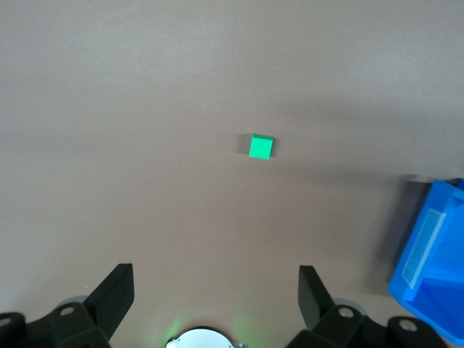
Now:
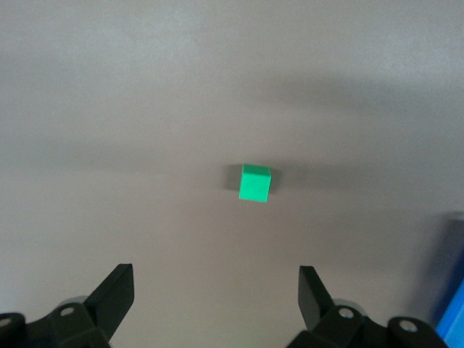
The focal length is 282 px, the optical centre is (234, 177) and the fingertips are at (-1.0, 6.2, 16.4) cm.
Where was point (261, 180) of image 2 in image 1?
[265, 143]
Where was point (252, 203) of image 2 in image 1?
[258, 160]
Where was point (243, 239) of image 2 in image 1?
[251, 191]
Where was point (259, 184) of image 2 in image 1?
[264, 145]
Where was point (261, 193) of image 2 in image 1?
[265, 152]
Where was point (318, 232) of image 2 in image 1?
[307, 187]
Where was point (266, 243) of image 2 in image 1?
[268, 195]
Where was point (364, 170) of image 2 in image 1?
[343, 142]
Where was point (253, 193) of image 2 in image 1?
[259, 152]
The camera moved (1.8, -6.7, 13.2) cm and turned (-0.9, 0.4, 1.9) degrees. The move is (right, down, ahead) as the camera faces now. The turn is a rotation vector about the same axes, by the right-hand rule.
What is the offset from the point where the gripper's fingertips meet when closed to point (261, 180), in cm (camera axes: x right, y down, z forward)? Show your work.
Same point in image 1: (265, 143)
Lens distortion: small
Without the rotation = (265, 143) rotated by (0.9, -0.4, -1.9) degrees = (262, 138)
Shift in y = 138 - 180 = -42 px
Pixels from centre = 138 - 177 = -39 px
Depth = (focal length * move down - pixels from centre * move ahead) / shift = (282 * (-6.7) - (-39) * 13.2) / (-42) = (-1889.4 - (-514.8)) / (-42) = -1374.6 / (-42) = 32.7 cm
Right of the camera = (x - centre x) * depth / focal length = (261 - 234) * 32.7 / 282 = 3.1 cm
Down from the camera = (y - centre y) * depth / focal length = (180 - 177) * 32.7 / 282 = 0.3 cm
Offset = (right, down, depth) - fingertips = (3.1, 0.3, 32.7) - (-1.0, 6.2, 16.4) = (4.1, -5.9, 16.3) cm
Is that point where the fingertips would close? no
